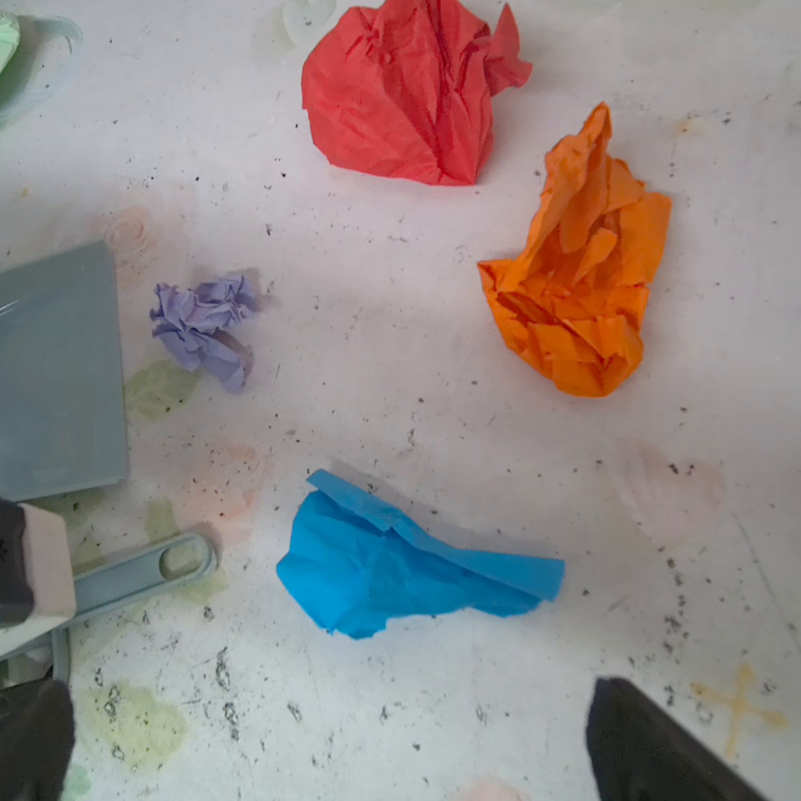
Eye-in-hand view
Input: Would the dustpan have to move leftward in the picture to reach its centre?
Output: no
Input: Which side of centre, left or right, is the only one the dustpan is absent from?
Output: right
